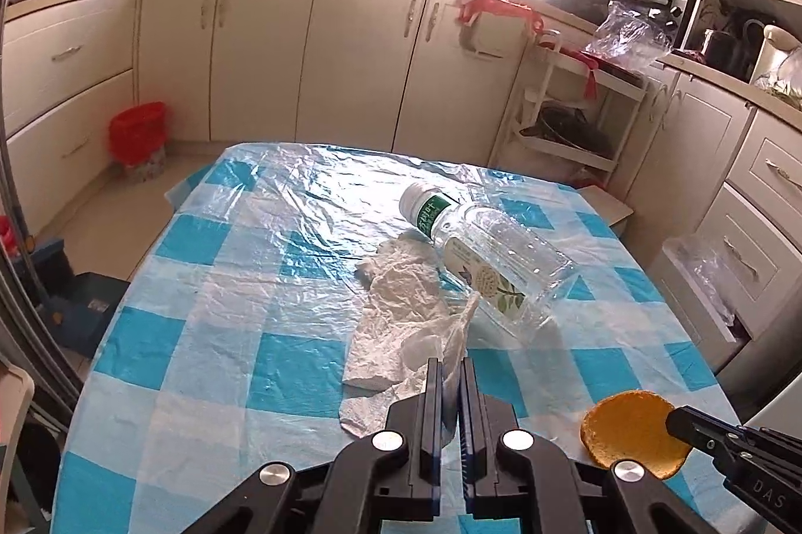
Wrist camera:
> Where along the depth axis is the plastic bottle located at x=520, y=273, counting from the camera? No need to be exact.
24 centimetres
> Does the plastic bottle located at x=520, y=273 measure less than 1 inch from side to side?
no
